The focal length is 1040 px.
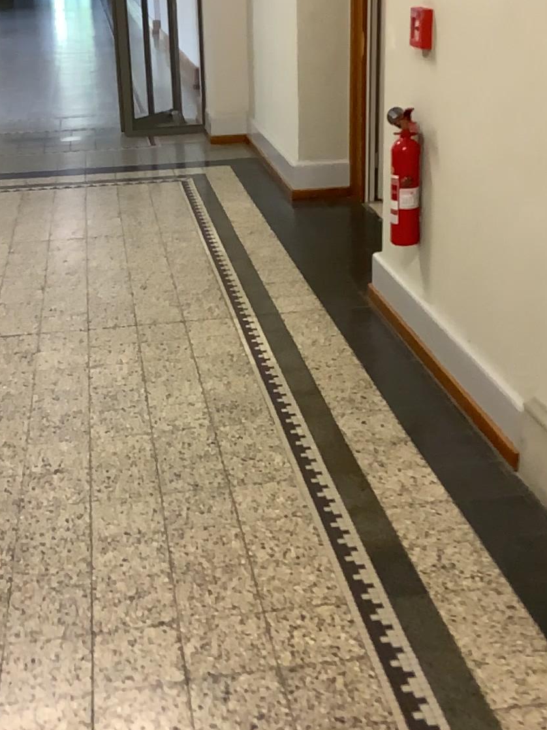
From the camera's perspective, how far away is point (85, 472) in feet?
10.4

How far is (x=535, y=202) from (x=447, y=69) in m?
0.83

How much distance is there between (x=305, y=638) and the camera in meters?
2.43

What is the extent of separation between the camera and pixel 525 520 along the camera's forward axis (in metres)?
2.86

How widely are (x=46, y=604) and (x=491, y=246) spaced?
169 centimetres

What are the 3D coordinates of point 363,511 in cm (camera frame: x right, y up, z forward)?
(25, -40, 293)

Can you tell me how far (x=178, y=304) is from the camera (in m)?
4.48

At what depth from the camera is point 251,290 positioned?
4644 millimetres

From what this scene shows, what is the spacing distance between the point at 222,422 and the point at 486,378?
0.87 metres

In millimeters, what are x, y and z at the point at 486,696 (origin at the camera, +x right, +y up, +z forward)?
(437, -680, 2227)

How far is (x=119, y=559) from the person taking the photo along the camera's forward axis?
273 cm

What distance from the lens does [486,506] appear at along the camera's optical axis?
9.60 ft

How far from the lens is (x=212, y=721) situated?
7.16ft

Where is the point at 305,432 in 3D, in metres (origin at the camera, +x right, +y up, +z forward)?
(0.10, -0.22, 3.40)

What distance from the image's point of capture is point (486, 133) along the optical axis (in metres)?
3.17
